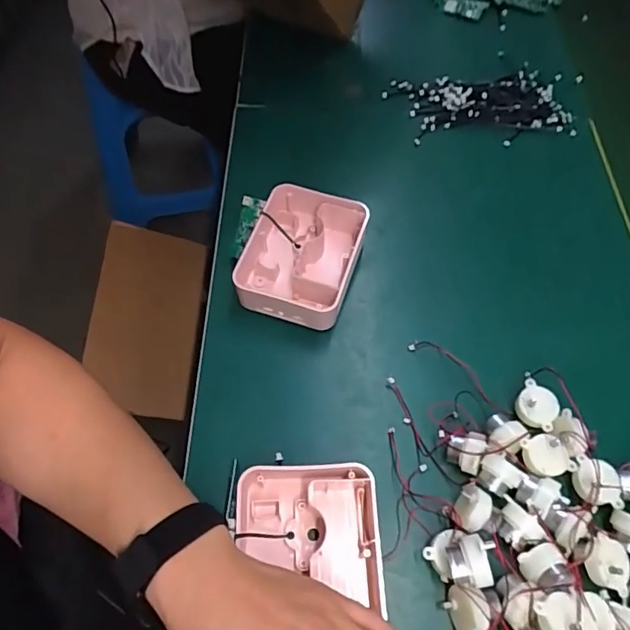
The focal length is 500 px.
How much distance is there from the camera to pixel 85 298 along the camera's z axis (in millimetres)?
1785

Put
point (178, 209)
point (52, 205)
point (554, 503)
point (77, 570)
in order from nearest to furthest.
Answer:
point (554, 503), point (77, 570), point (178, 209), point (52, 205)

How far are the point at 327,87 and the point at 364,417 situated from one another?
41.4 centimetres

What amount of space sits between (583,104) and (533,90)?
0.203 ft

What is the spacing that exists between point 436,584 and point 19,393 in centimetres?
32.3

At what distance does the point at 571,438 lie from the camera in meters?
0.39

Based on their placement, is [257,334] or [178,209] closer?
[257,334]

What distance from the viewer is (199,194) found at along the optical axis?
1.26 metres

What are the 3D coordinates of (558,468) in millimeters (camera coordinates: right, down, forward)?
(189, 119, 391)

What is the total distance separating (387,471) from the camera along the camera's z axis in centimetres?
40.9

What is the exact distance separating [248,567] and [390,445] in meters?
0.16

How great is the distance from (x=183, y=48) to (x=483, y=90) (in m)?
0.54

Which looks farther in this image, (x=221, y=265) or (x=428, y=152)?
(x=428, y=152)

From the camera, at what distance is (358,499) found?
1.267 ft

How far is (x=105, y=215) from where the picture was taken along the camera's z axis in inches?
62.62

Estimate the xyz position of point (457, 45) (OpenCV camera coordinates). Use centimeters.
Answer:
(19.0, -35.9, 67.1)

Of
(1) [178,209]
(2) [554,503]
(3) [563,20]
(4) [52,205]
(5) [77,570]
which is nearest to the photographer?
(2) [554,503]

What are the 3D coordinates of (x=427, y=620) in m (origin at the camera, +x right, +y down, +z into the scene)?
(0.082, 0.223, 0.367)

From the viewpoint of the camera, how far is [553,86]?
61.0cm

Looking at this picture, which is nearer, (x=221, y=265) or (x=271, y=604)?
(x=271, y=604)

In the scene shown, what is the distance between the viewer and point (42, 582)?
44.6cm

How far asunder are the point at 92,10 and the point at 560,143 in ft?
2.42

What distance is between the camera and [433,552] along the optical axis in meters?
0.36
